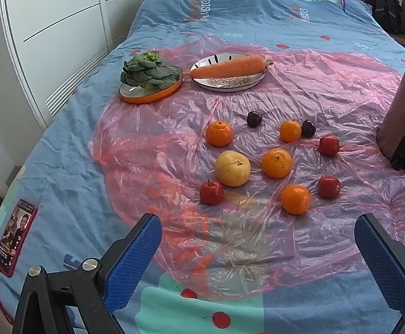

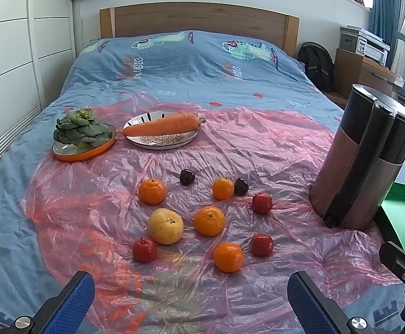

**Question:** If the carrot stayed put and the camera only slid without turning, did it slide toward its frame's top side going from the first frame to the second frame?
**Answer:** yes

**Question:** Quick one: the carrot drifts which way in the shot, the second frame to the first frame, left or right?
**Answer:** right

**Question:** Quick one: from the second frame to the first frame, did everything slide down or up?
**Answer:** up

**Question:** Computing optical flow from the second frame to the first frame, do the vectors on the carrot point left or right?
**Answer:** right

